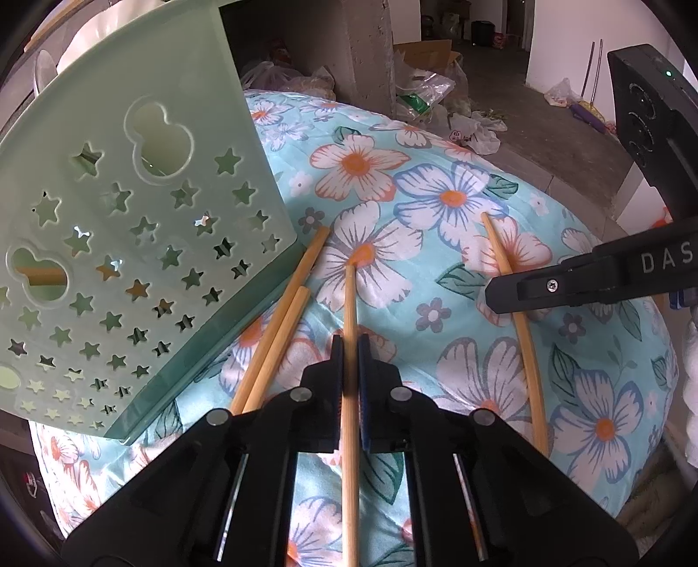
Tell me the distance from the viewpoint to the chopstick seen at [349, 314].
I'd estimate 12 cm.

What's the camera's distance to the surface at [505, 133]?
The surface at [505, 133] sits about 104 cm away.

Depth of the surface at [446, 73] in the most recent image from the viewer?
Looks like 85 cm.

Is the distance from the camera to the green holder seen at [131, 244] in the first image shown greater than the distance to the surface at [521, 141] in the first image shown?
nope

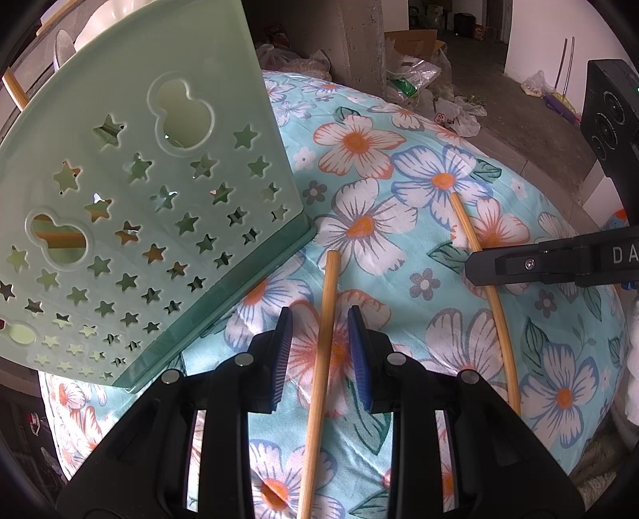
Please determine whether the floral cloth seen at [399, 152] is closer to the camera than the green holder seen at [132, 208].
nope

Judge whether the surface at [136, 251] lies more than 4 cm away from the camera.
yep

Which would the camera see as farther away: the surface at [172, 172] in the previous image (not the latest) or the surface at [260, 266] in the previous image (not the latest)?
The surface at [260, 266] in the previous image (not the latest) sits farther back.

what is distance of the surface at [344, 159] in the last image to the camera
I'd estimate 16 cm.

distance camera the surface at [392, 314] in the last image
Estimated at 12 cm.

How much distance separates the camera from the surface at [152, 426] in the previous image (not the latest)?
10 cm from the camera.

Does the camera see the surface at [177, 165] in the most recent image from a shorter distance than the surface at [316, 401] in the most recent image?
yep

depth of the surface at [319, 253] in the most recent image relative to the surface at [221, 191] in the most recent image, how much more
Something like 5 cm.

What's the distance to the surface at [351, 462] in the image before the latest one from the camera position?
It's about 9 cm away.

